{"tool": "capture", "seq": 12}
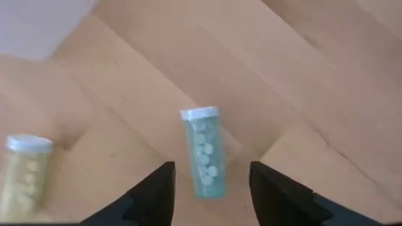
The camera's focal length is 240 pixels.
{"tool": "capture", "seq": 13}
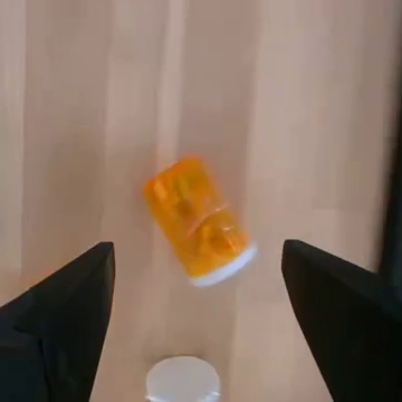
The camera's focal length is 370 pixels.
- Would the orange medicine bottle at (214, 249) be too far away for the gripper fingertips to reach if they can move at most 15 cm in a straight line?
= no
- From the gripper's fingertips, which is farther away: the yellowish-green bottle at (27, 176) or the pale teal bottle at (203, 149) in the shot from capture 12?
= yellowish-green bottle
